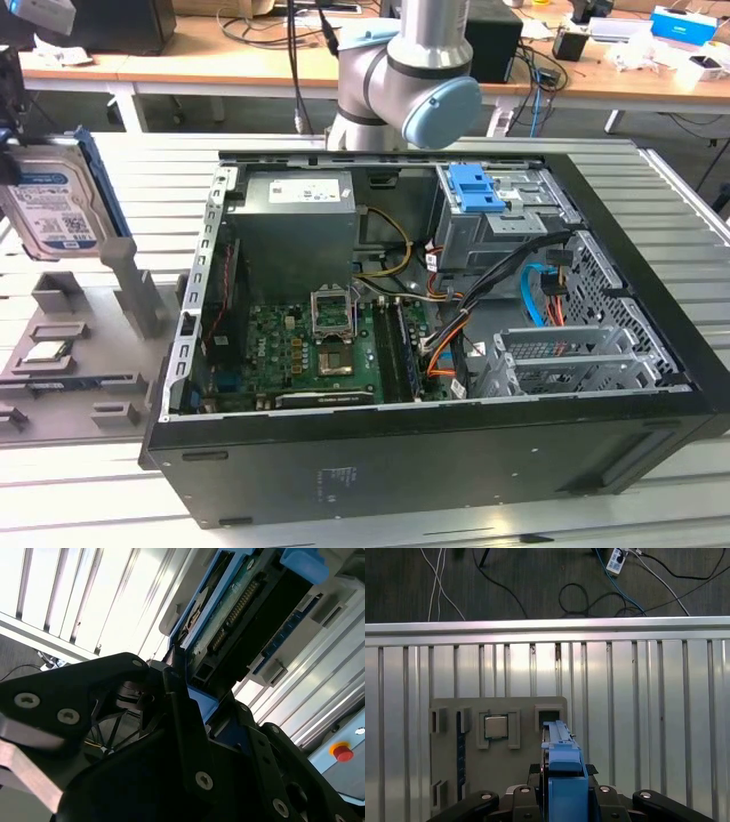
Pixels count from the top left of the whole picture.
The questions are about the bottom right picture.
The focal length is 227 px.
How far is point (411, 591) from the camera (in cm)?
121.4
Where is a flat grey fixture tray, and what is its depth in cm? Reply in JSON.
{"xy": [497, 777], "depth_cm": 34.1}
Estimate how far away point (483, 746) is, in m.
0.331
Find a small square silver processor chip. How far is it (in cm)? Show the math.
Position in the image: (496, 726)
Edges: (484, 727), (507, 727)
Apparent size = 507 - 484 = 23 px
Real size ≈ 3.2 cm
Depth = focal length × real size / apparent size = 227 × 3.2 / 23 = 31.6 cm
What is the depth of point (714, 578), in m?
1.216
